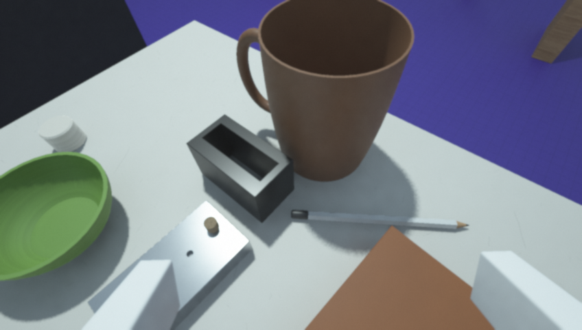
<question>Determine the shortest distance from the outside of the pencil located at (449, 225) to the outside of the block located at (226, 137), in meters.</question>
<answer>0.013m.</answer>
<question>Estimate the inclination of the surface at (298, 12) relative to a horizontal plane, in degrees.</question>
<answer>90°.</answer>
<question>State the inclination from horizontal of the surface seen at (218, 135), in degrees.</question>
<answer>90°.</answer>
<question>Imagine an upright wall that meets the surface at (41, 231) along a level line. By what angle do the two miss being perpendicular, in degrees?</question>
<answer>0°.</answer>
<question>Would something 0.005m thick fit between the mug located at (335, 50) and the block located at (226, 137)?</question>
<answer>Yep.</answer>
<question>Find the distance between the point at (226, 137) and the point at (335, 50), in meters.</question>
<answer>0.121m.</answer>
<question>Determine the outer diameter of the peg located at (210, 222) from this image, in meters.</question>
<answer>0.010m.</answer>
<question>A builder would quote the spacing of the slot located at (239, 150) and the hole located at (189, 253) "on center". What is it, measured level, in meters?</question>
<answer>0.078m.</answer>
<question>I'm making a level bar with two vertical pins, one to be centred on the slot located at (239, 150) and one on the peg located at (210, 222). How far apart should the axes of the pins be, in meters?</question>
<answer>0.055m.</answer>
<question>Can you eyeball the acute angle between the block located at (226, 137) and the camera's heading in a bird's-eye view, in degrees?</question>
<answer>47°.</answer>
